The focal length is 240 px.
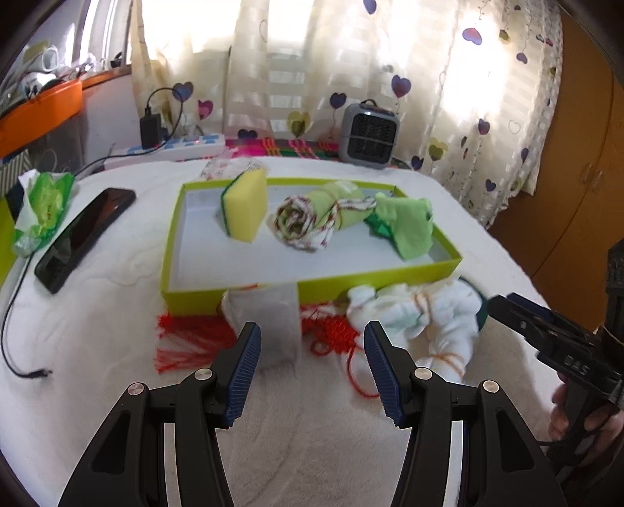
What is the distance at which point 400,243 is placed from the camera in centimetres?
24.6

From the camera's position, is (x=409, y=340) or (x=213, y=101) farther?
(x=213, y=101)

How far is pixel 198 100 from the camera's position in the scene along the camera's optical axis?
1.262ft

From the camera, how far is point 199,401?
0.061 meters

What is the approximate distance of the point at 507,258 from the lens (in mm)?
326

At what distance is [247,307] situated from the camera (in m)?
0.140

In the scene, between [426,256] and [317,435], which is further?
[426,256]

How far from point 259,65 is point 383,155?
0.321 m

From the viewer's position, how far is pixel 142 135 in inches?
12.55

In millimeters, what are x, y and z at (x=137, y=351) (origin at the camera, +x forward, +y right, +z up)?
(130, -124, -62)

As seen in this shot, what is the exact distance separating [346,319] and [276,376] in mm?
67

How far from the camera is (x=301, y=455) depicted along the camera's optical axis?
4.32 inches

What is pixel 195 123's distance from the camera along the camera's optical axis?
15.92 inches

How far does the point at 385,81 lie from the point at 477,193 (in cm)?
60.0

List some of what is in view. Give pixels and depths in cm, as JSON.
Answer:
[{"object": "upright yellow sponge", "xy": [246, 207], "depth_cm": 20.1}, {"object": "lime-green box", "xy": [390, 279], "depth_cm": 19.1}, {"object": "small grey pouch", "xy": [269, 324], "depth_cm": 14.4}, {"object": "rolled cloth", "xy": [312, 218], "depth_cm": 20.6}]

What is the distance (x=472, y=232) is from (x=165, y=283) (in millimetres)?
445

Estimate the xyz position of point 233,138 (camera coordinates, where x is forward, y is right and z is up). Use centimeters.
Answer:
(47.3, -17.6, 28.8)

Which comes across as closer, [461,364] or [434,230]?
[461,364]
